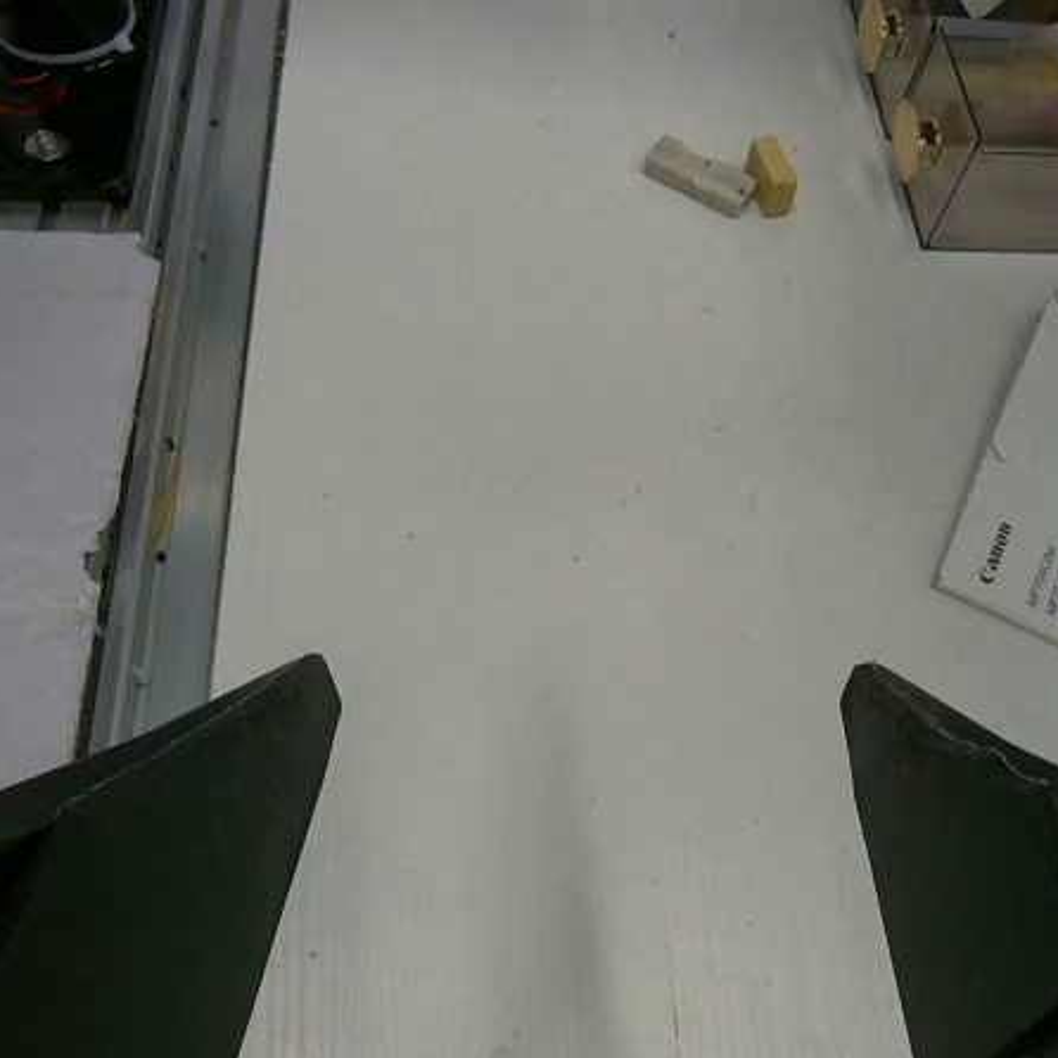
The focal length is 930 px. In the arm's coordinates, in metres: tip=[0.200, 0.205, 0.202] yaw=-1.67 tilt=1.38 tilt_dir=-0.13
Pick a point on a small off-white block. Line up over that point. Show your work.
Small off-white block: pixel (708, 179)
Spot straight below the gripper: (537, 889)
Gap right in the image ≈ 0.066 m
Gap up in the image ≈ 0.335 m
Image right, in the arm's axes = (cos(yaw), sin(yaw)) = (cos(-1.67), sin(-1.67)) = (-0.099, -0.995)
Image up, in the arm's axes = (-sin(yaw), cos(yaw)) = (0.995, -0.099)
Move = gap right × image right + gap up × image up = 0.066 × (-0.099, -0.995) + 0.335 × (0.995, -0.099) = (0.327, -0.099) m
Goal = tip + move = (0.200, 0.205) + (0.327, -0.099) = (0.527, 0.106) m
Distance to move = √(0.327² + (-0.099)²) = 0.342 m
Lined up already (within 0.02 m)? 0.342 ≥ 0.02, so no
